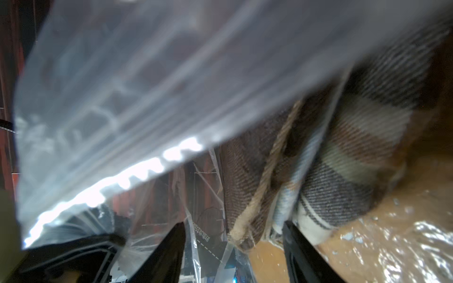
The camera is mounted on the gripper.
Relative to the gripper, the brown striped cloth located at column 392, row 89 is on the right.
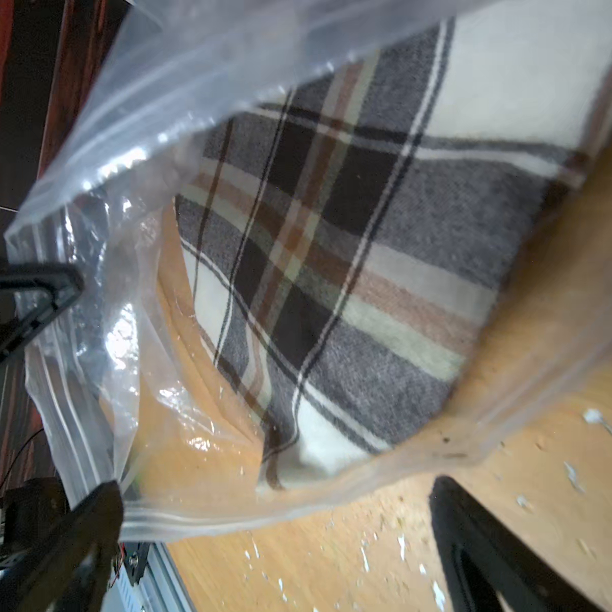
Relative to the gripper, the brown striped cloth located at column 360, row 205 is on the right.
